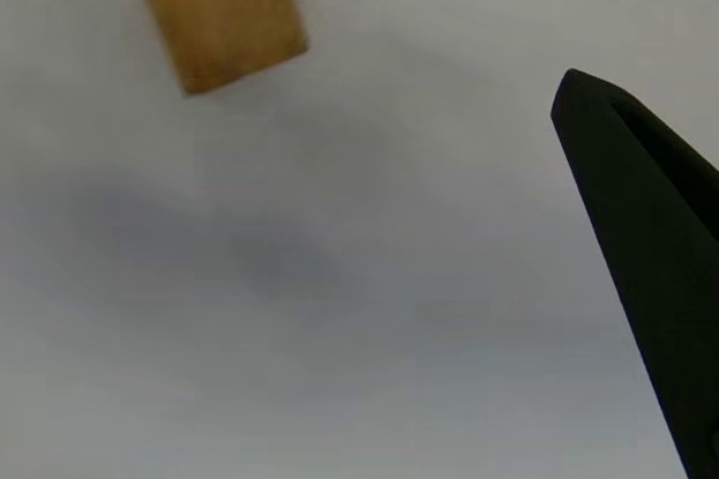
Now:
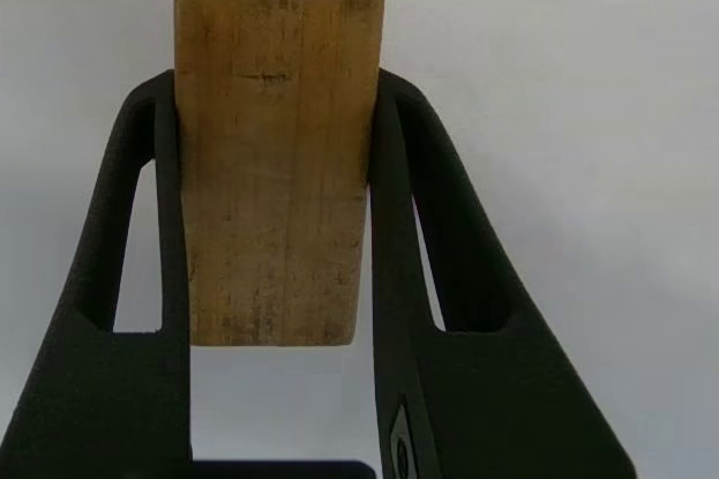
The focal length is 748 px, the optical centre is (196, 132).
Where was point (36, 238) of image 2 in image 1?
out of view
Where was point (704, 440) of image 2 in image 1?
hidden
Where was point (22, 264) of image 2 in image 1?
out of view
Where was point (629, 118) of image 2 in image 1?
out of view
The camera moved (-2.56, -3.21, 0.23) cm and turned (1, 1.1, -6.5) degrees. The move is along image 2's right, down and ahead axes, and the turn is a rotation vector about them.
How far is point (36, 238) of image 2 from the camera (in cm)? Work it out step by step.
In image 1: out of view, so can't triangulate
Depth ≈ 18.2 cm
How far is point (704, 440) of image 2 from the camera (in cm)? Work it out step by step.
In image 1: hidden, so can't triangulate
Depth ≈ 21.6 cm
